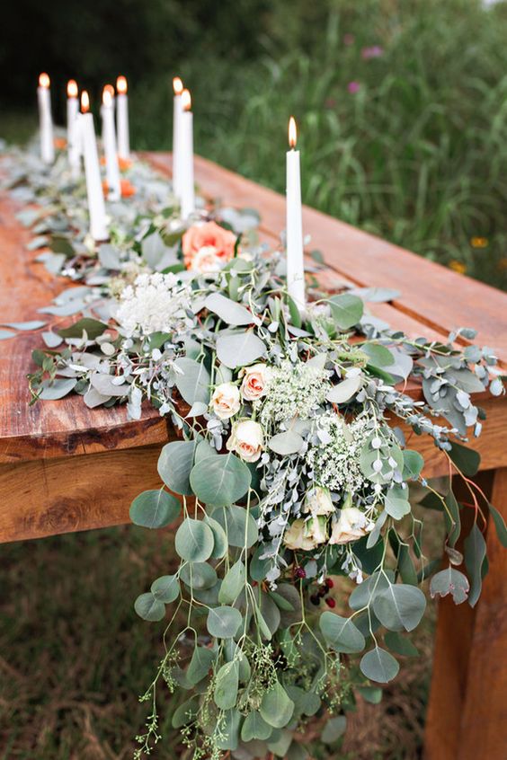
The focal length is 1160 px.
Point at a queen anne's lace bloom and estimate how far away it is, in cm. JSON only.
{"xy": [339, 454], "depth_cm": 119.8}
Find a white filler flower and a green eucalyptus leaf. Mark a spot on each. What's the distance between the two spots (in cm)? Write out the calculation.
White filler flower: at (154, 304), depth ≈ 133.8 cm
Green eucalyptus leaf: at (475, 562), depth ≈ 132.3 cm
Gap across the image ≈ 47.3 cm
Depth gap = 133.8 − 132.3 = 1.5 cm
Distance = √(gap across the image² + depth gap²) = √(47.3² + 1.5²) = 47.3 cm
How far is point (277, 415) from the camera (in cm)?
121.1
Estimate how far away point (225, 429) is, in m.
1.230
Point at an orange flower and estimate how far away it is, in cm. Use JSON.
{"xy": [208, 242], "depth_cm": 160.4}
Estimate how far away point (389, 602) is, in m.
1.209
